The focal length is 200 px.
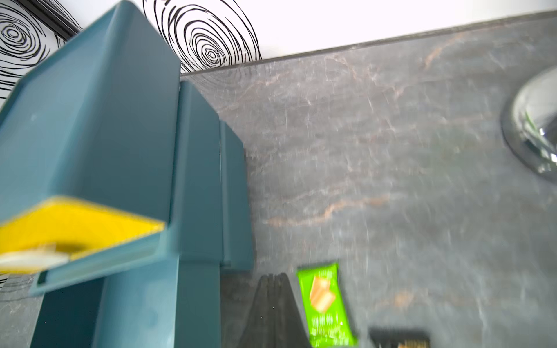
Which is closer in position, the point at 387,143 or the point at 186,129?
the point at 186,129

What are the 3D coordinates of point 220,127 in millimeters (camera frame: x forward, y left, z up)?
(302, 82, 67)

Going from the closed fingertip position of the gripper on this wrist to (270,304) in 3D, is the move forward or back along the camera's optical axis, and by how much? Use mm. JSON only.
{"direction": "back", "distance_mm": 22}

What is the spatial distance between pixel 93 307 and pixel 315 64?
1.630 ft

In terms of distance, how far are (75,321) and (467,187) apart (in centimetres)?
47.4

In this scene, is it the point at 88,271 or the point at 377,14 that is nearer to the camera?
the point at 88,271

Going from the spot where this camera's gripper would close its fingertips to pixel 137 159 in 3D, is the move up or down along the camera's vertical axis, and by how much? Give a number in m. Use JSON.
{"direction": "up", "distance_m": 0.061}

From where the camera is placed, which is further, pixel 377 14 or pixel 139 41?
pixel 377 14

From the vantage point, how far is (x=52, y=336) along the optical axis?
0.21m

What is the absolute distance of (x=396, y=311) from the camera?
0.20 metres

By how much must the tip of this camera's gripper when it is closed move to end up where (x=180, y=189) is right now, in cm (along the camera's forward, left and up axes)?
(8.2, 8.5, 3.7)

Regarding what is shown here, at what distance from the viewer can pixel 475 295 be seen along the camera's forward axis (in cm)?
18.6

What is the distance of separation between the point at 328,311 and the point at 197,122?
25.1cm

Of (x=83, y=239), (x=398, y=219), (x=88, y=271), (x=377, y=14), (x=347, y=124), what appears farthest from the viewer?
(x=377, y=14)

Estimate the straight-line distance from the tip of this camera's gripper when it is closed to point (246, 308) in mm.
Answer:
204

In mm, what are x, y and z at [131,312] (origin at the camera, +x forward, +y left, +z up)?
(229, 167, -153)

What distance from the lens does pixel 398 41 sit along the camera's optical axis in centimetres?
33.5

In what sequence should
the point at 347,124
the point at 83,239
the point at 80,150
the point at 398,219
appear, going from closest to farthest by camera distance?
the point at 80,150 < the point at 83,239 < the point at 398,219 < the point at 347,124

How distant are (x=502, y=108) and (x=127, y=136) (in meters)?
0.40

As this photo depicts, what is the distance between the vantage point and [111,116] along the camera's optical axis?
5.51 inches

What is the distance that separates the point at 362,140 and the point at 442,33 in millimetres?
214

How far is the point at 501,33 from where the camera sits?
273mm

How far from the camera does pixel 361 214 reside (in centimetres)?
25.0

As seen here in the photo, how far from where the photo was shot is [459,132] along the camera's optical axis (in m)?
0.24

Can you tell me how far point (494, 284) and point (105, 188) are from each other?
0.33 meters

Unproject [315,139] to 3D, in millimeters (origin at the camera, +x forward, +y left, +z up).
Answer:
(320, -70, 51)

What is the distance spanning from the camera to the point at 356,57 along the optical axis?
0.35 meters
